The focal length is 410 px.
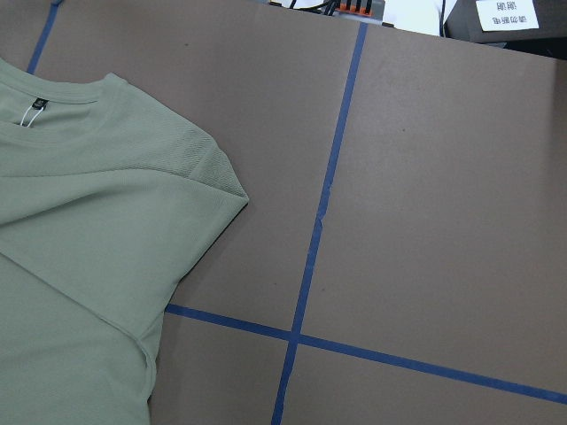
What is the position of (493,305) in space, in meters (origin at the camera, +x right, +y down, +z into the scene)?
(0.230, 0.104, 0.452)

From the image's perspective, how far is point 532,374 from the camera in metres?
0.436

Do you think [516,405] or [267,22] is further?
[267,22]

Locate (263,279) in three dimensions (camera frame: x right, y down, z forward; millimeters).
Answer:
(-24, 77, 460)

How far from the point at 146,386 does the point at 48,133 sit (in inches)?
12.69

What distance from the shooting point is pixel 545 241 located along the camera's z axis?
466 mm

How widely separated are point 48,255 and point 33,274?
2.6 centimetres

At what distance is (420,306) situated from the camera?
452 mm

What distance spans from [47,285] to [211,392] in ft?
0.714

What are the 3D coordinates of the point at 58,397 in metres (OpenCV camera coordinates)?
(-0.240, 0.197, 0.432)

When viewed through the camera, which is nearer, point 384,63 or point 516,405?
point 516,405

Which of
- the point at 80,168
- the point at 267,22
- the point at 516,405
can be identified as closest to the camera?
the point at 516,405

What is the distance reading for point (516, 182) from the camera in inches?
18.92

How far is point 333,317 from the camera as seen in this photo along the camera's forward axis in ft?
1.478

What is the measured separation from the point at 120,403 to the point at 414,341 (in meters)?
0.319

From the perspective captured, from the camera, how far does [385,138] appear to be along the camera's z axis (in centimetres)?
49.4

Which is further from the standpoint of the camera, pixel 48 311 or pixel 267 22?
pixel 267 22

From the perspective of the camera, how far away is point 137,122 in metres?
0.501

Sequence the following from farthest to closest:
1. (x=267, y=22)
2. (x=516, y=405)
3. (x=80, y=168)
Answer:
(x=267, y=22) → (x=80, y=168) → (x=516, y=405)

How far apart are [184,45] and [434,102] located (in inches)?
12.69

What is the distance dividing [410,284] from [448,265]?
0.049m

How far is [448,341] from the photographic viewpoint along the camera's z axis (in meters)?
0.444

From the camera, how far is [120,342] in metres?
0.442
